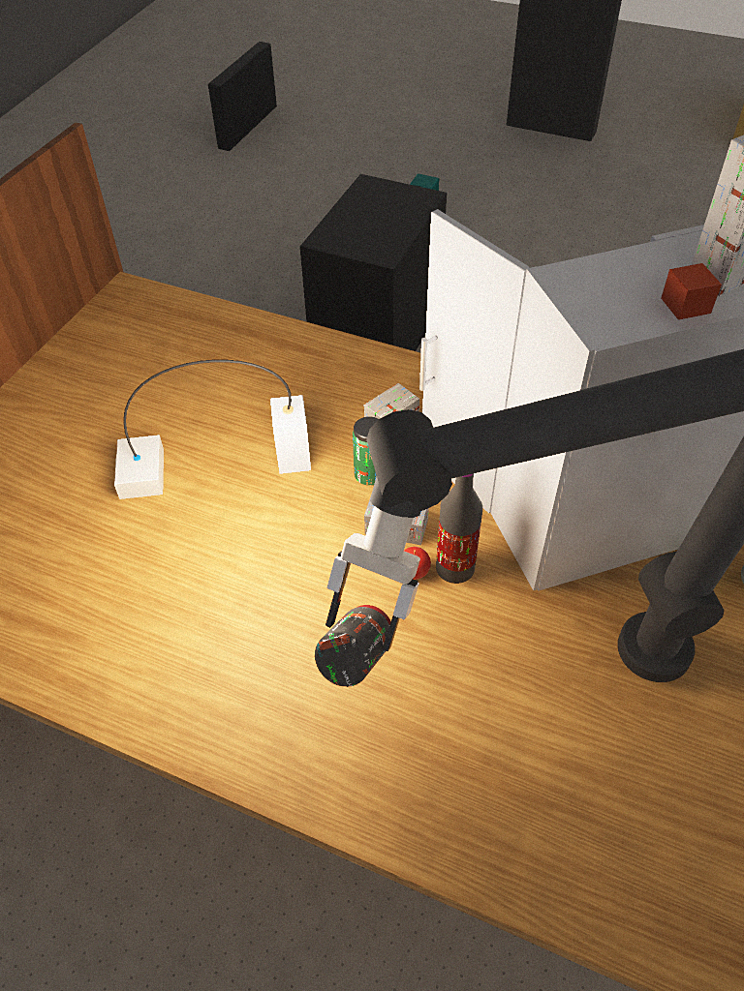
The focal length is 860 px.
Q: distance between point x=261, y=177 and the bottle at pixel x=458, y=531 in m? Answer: roughly 3.03 m
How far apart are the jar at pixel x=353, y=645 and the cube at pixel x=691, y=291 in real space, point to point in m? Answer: roughly 0.69 m
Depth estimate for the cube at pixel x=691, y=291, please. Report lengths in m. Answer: roughly 1.19 m
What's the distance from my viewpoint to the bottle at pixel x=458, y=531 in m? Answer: roughly 1.53 m
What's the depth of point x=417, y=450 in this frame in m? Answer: roughly 1.16 m
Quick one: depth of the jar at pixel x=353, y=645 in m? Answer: roughly 1.24 m
